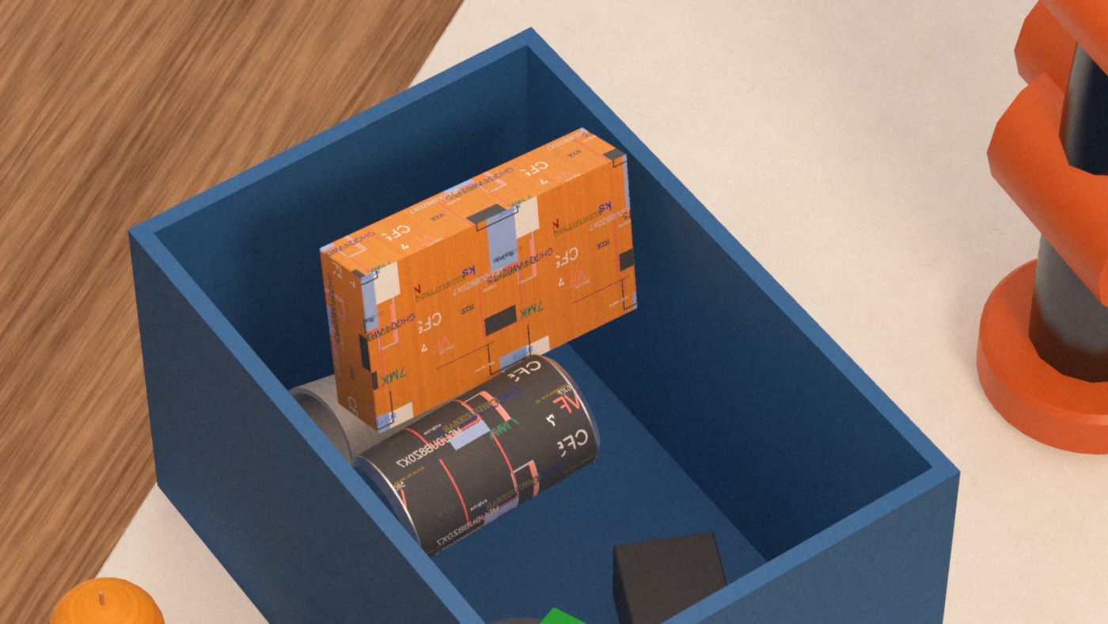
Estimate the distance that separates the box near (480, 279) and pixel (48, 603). 1.08 meters
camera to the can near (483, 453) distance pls 2.24 meters
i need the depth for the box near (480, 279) 2.25 meters
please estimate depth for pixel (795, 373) 2.25 meters
